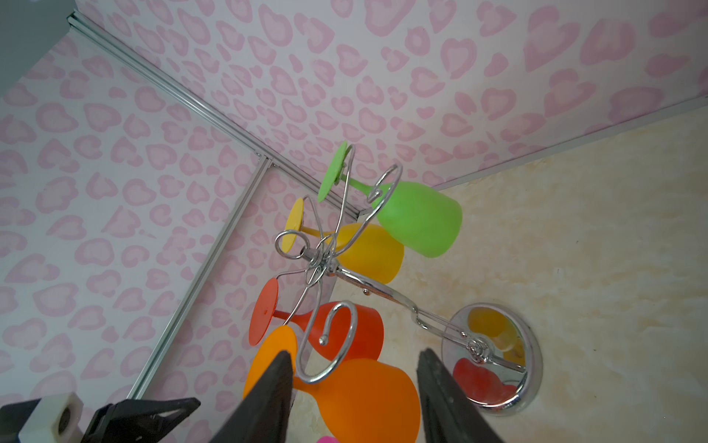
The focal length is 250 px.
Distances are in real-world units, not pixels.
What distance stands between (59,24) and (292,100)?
0.621 metres

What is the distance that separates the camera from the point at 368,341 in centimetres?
33.7

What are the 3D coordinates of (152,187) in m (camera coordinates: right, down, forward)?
(-0.566, -0.095, 0.701)

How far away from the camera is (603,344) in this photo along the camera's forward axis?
0.295m

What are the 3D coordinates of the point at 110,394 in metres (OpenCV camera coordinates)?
(-0.592, 0.393, 0.605)

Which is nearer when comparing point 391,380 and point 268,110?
point 391,380

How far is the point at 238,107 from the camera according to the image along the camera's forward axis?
74.3 cm

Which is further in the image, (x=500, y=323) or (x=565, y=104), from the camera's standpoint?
(x=565, y=104)

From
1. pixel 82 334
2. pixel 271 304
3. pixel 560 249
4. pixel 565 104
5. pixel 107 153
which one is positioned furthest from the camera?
pixel 107 153

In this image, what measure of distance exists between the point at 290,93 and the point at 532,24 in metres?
0.496

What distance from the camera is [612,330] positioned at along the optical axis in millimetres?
294

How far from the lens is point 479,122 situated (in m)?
0.500

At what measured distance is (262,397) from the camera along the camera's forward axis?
70 mm

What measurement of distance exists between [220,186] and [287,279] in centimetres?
36.3

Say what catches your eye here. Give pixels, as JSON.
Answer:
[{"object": "wine glass rack", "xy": [530, 356]}, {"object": "green glass", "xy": [421, 219]}]

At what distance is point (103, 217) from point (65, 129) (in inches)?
8.68

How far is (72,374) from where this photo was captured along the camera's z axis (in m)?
0.577

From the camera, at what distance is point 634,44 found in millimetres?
324
